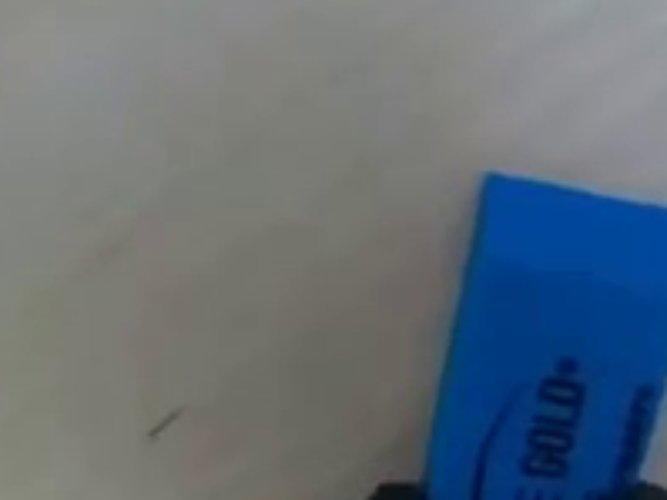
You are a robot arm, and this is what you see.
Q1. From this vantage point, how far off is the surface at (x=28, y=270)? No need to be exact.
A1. Approx. 9 centimetres

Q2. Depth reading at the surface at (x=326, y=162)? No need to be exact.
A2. Approx. 9 centimetres

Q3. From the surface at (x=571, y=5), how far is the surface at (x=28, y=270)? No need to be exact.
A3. Approx. 5 centimetres

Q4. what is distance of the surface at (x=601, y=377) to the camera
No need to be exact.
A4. Approx. 10 centimetres

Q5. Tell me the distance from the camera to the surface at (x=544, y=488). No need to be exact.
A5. Approx. 10 centimetres

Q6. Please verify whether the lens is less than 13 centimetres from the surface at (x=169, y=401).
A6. Yes

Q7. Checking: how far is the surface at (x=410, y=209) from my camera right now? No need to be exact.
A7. Approx. 9 centimetres

